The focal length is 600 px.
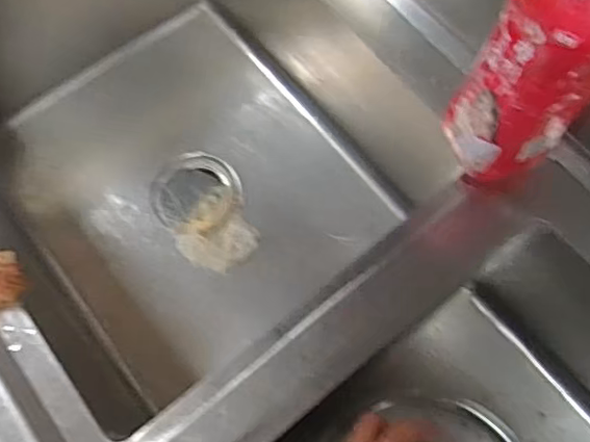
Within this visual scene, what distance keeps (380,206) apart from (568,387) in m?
0.302

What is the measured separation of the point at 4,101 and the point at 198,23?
28.5cm

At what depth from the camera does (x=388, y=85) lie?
26.40 inches

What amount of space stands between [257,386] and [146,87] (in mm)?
536

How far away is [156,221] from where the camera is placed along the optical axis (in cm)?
78.9

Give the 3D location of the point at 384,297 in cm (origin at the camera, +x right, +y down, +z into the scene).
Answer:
(7.6, 6.5, 51.0)

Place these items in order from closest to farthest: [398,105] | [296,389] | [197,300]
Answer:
[296,389] → [398,105] → [197,300]

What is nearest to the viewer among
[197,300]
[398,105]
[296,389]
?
[296,389]

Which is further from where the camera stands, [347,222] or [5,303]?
[347,222]

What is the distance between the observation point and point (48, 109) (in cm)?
83.3

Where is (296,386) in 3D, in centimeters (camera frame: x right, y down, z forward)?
(0.1, 13.2, 48.8)

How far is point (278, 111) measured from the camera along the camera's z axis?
0.840 meters

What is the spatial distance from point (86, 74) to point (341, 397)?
56.3cm

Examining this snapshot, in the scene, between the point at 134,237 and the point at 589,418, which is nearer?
the point at 589,418

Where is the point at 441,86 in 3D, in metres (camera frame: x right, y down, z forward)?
(0.145, -0.133, 0.582)

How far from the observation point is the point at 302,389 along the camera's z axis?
48.7 centimetres

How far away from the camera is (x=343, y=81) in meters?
0.738

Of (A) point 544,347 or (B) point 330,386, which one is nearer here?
(B) point 330,386

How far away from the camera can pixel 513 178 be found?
53.1 cm

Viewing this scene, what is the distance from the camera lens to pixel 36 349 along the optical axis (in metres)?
0.496

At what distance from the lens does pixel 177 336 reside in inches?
29.47

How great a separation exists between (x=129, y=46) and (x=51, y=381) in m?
0.532

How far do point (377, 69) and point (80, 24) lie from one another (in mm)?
404
